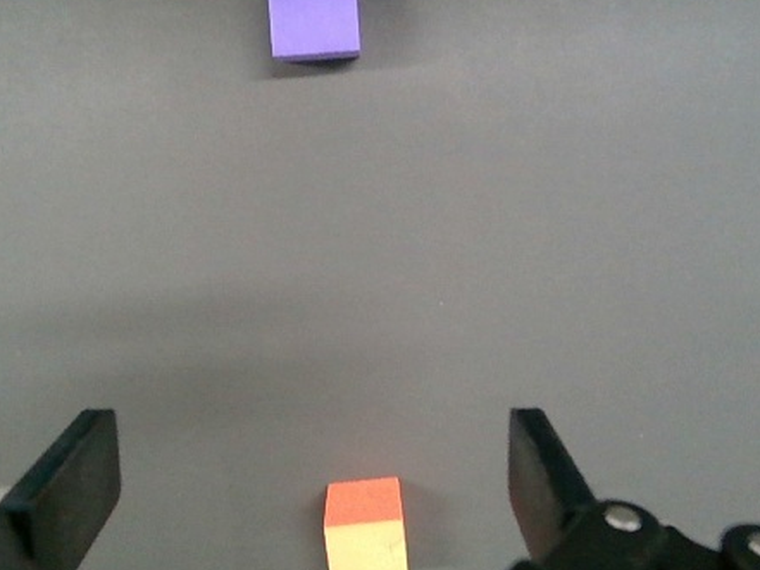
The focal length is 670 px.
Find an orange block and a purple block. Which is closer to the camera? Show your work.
Orange block: pixel (367, 538), depth: about 50.4 cm
Purple block: pixel (312, 9), depth: about 45.6 cm
Compare the depths: 45.6 < 50.4
Answer: purple block
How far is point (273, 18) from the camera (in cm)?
45.9
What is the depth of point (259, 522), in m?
0.571
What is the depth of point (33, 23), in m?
0.522
